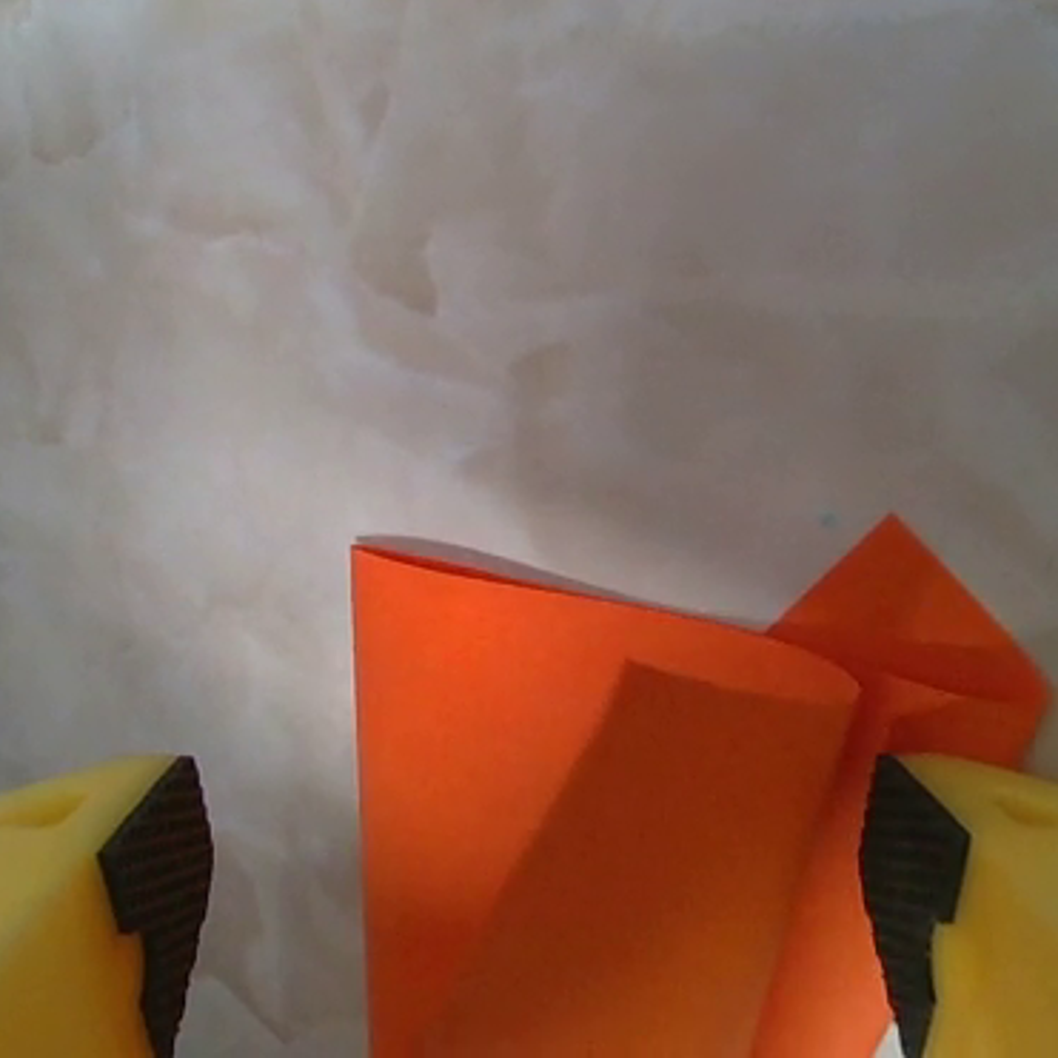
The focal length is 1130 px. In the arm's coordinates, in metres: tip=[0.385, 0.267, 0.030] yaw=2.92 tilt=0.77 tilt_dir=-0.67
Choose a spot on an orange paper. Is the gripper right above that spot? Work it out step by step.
Orange paper: at (611, 788)
Spot straight below the gripper: (662, 736)
Offset right in the picture ≈ -0.006 m
Offset up in the picture ≈ -0.007 m
Picture right, in the arm's axes = (cos(yaw), sin(yaw)) = (cos(2.92), sin(2.92)) = (-0.976, 0.220)
Picture up, in the arm's axes = (-sin(yaw), cos(yaw)) = (-0.220, -0.976)
Move = offset right * picture right + offset up * picture up = -0.006 * (-0.976, 0.220) + (-0.007) * (-0.220, -0.976) = (0.007, 0.006) m
Target = tip + move = (0.385, 0.267) + (0.007, 0.006) = (0.392, 0.273) m
Length of the move = sqrt(0.007^2 + 0.006^2) = 0.009 m
Lined up (within 0.02 m)? 0.009 < 0.02, so yes
